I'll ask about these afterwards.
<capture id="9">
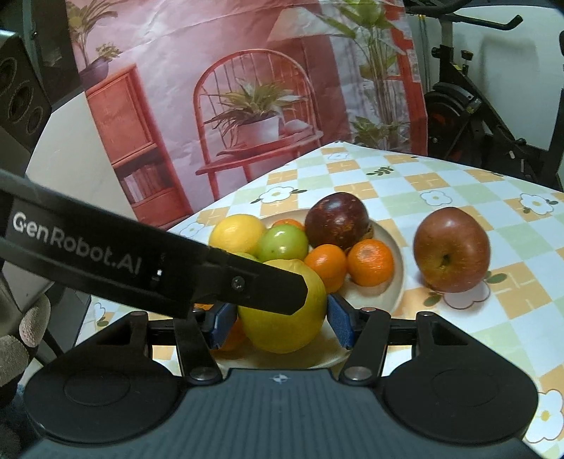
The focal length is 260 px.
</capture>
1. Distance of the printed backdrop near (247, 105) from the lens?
78.4 cm from the camera.
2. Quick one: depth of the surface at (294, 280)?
It's about 11.5 cm away.
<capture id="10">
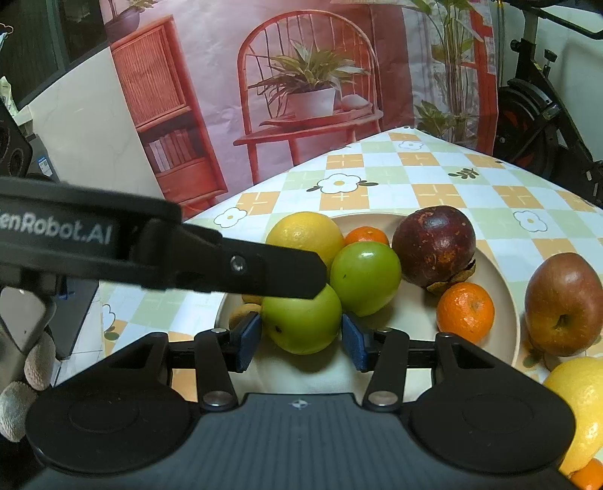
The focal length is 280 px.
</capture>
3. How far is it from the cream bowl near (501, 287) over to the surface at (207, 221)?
~31.6 cm
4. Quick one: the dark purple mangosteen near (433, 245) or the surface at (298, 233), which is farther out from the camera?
The surface at (298, 233) is the farther one.
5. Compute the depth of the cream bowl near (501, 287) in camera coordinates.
Roughly 14.9 cm.
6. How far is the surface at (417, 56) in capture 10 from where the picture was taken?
Close to 66.6 cm.
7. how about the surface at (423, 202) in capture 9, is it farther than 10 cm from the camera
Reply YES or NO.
YES
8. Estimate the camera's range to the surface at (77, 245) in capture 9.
4.9 cm or so.
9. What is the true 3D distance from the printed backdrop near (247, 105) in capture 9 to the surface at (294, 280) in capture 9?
It comes to 80.7 cm.
